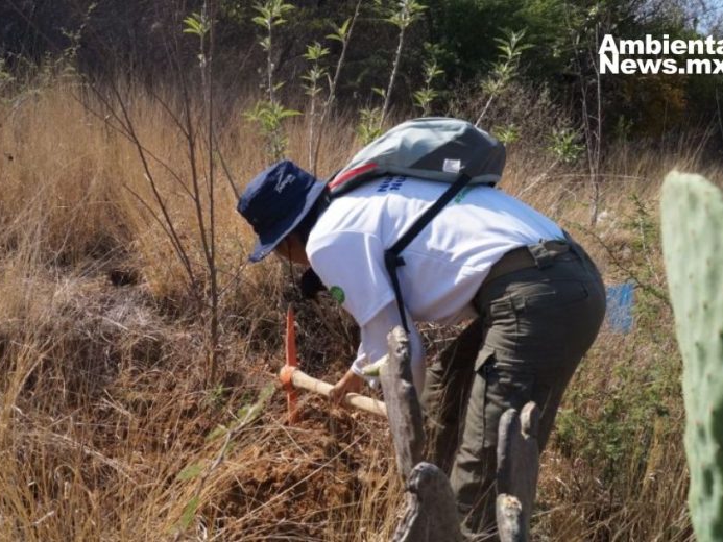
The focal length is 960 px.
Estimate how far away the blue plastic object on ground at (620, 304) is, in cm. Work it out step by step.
Endpoints: (622, 283), (620, 332)
Physical size ≈ 18.7 cm
Apparent size = √((622 − 620)² + (332 − 283)²) = 49 px
Depth = focal length × physical size ÷ apparent size = 960 × 18.7 ÷ 49 = 366.4 cm
